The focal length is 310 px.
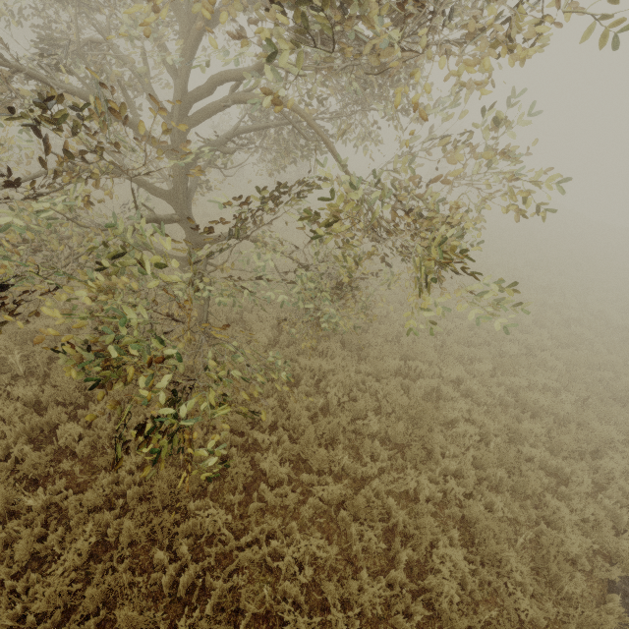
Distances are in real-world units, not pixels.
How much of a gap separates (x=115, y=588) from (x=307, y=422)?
12.8 ft

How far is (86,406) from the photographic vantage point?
6.53 m

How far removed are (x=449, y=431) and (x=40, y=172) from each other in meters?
9.40

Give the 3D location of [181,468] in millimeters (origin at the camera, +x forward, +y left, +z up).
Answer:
(5848, 2476, -2860)

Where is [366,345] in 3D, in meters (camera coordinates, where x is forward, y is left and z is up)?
(9.75, -1.60, -0.96)

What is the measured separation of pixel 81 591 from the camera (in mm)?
4102

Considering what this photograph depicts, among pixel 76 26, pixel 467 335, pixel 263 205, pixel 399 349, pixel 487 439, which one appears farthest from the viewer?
pixel 467 335

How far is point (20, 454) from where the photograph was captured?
5.30 metres

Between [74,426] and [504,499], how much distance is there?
8176 mm

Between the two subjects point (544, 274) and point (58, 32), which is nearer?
point (58, 32)

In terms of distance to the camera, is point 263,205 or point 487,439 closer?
point 263,205

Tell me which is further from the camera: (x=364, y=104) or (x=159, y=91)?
(x=159, y=91)

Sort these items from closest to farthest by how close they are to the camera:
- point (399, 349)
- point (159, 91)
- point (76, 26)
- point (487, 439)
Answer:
point (76, 26) → point (487, 439) → point (399, 349) → point (159, 91)

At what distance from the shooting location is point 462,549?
5.15 metres

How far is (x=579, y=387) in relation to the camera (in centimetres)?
924

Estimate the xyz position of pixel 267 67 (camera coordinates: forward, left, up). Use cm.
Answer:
(344, 51, 270)

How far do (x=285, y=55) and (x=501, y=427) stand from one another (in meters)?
8.23

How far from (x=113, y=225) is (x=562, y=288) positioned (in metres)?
19.2

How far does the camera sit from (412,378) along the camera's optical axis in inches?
353

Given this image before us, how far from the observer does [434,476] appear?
6.39 metres

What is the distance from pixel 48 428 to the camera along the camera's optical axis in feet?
19.5

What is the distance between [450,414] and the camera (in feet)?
24.7
